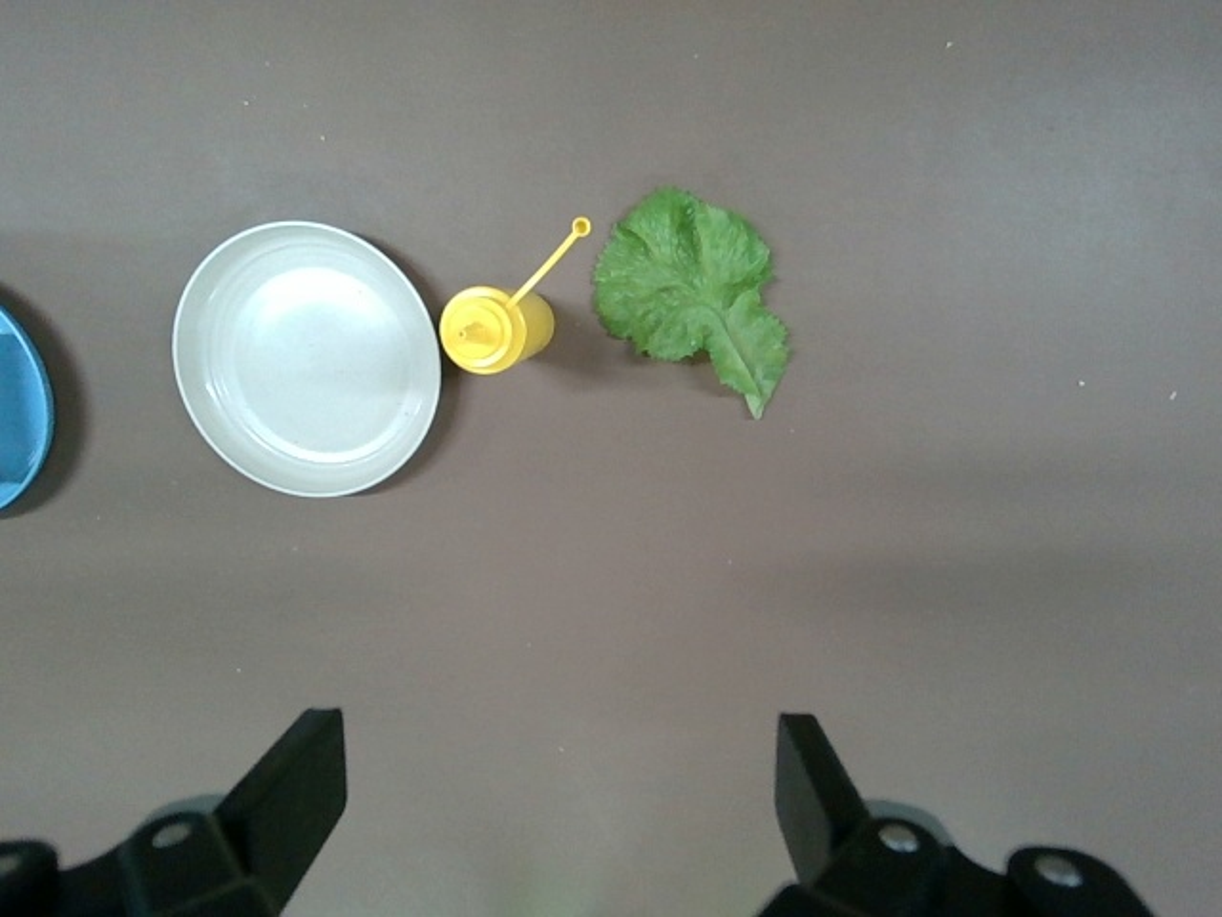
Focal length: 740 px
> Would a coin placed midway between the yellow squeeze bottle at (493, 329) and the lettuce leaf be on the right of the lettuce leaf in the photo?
no
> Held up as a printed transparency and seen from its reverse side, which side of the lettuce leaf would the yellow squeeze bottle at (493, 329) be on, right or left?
right
